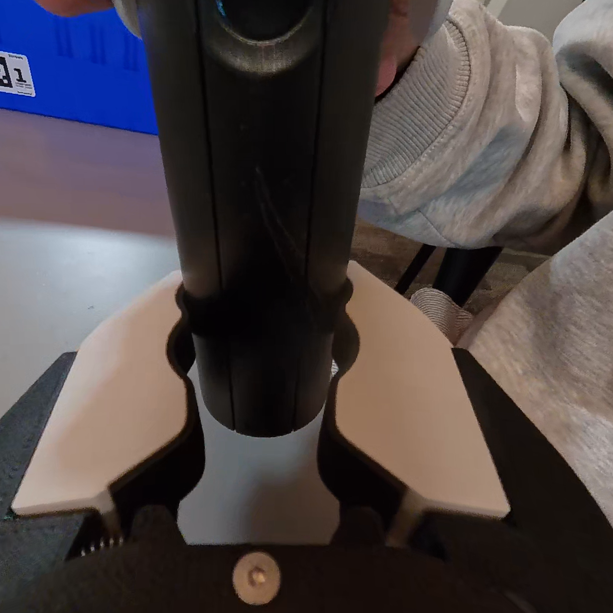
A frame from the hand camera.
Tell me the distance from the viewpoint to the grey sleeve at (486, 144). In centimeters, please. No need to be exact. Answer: 25 centimeters.
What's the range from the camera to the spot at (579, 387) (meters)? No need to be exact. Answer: 0.22 meters.
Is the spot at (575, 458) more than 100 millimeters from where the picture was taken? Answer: Yes.
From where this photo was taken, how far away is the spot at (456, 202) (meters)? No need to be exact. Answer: 0.28 meters.
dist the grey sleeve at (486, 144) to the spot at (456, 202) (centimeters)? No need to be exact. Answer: 4 centimeters.
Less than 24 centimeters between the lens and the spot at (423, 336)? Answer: Yes.
